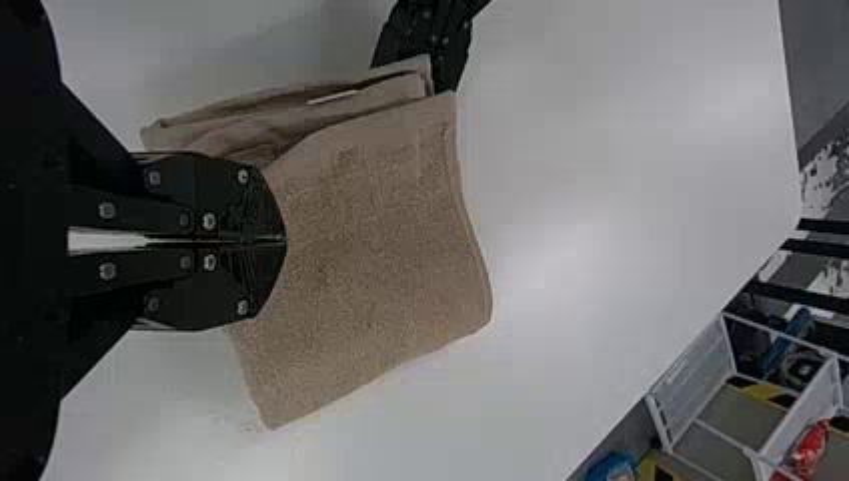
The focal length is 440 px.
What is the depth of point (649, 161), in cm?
45.6
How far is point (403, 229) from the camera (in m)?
0.288
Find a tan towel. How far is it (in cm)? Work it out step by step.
Position in the image: (381, 295)
Edge pixels: (292, 103), (401, 361)
Size in pixels = √((401 - 292)² + (361 - 103)²) = 280 px
Actual size ≈ 17.7 cm
Depth = focal length · actual size / size in pixels = 440 · 17.7 / 280 = 27.8 cm
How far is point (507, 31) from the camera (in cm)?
35.0
